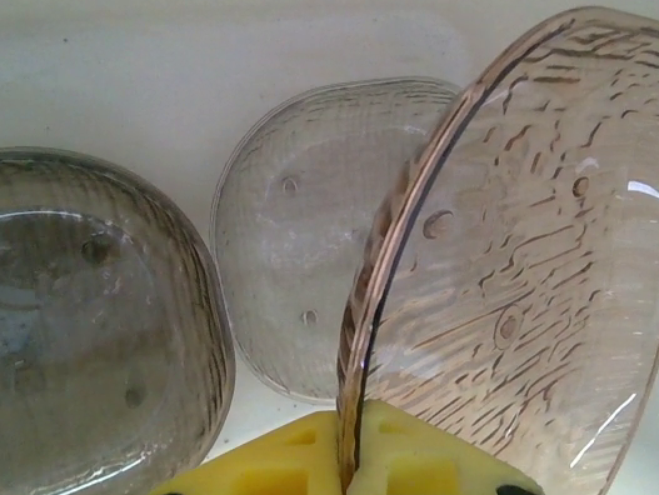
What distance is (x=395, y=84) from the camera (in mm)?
213

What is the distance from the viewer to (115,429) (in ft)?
0.66

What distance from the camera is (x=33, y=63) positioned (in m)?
0.17

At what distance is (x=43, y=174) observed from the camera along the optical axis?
0.16m

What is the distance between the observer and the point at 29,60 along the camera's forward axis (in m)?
0.17

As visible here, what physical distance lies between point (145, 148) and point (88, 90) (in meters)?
0.03

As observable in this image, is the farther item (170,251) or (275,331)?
(275,331)

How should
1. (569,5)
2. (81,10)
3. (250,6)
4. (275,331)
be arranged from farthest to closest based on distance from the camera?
1. (569,5)
2. (275,331)
3. (250,6)
4. (81,10)

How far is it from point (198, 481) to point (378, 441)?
27 mm

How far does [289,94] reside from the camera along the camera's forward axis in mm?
206

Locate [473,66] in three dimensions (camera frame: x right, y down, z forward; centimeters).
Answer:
(7.1, -8.9, 23.9)

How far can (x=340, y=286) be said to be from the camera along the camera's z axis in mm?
236

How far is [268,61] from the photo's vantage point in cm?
20.0

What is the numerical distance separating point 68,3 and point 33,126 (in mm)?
44

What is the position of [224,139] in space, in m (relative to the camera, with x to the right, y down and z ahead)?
(-0.042, -0.044, 0.201)

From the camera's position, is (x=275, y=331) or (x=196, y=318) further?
(x=275, y=331)

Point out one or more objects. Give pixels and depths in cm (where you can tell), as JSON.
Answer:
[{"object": "plastic bin", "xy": [206, 36], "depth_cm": 19.0}, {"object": "tilted plate", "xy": [543, 263]}]

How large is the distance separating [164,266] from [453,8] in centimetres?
17.6
